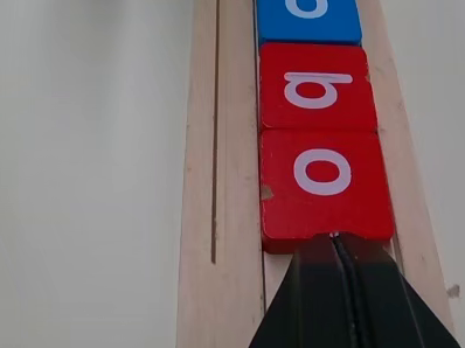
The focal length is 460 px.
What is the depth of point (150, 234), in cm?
11.9
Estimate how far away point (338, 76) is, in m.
0.137
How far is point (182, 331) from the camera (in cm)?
10.7
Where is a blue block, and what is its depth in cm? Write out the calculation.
Pixel: (303, 7)
Opposite edges: (257, 7), (356, 7)
Size in the image = 356 - 257 = 99 px
Real size: about 3.2 cm
Depth = focal length * real size / size in the image = 460 * 3.2 / 99 = 14.9 cm
